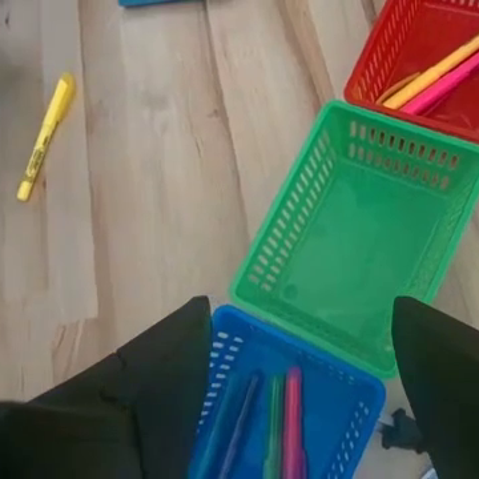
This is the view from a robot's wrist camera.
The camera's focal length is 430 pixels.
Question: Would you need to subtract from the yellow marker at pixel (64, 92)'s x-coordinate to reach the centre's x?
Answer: no

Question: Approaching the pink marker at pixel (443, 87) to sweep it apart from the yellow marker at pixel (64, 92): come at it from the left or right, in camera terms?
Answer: left

